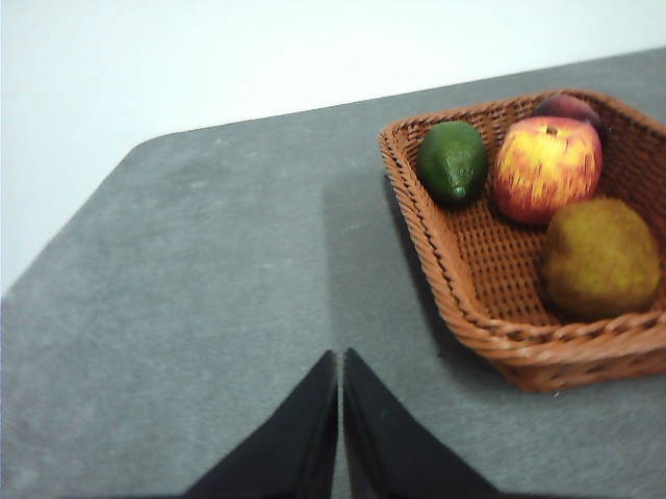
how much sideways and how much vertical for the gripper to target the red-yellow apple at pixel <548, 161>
right 13.2cm; up 1.8cm
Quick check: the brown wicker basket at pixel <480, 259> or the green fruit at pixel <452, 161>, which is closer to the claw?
the brown wicker basket
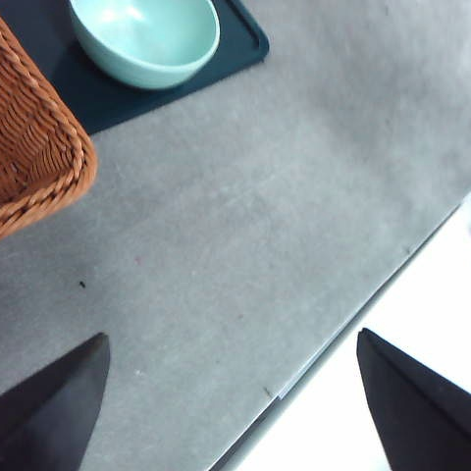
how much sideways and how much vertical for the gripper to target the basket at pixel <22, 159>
left 14.5cm; up 1.4cm
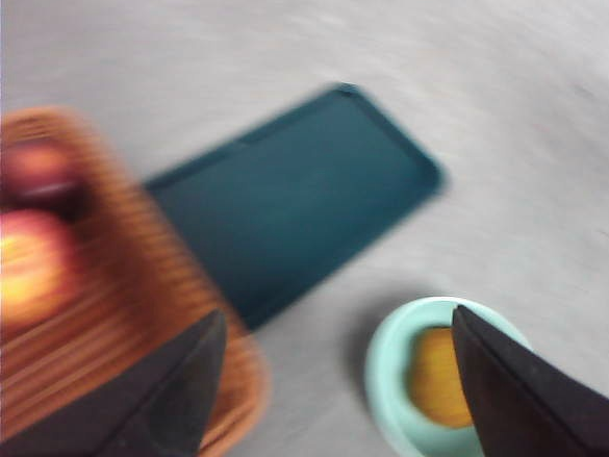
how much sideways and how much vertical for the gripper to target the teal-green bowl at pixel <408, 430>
right 4.9cm; down 20.6cm
